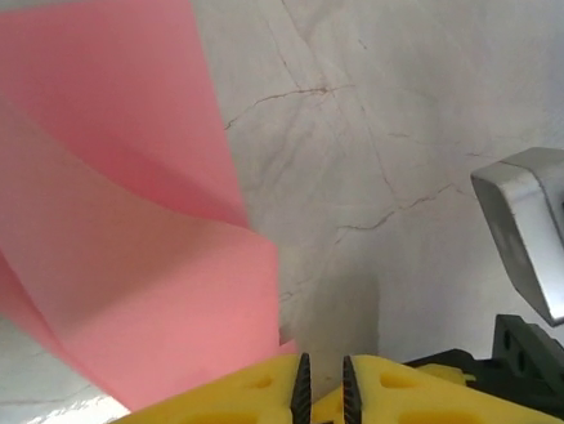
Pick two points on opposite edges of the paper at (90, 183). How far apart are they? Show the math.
Physical span ~ 8.7 cm
Opposite edges: (72, 4), (111, 393)
Span in pixels = sqrt((111 - 72)**2 + (393 - 4)**2) = 391 px
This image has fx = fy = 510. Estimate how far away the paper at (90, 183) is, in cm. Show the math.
Depth = focal length * physical span / span in pixels = 510 * 8.7 / 391 = 11.3 cm
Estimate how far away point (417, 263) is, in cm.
20.1
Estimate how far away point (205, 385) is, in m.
0.076
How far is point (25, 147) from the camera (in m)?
0.100
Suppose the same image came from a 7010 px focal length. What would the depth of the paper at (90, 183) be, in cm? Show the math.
Depth = focal length * physical span / span in pixels = 7010 * 8.7 / 391 = 156.0 cm
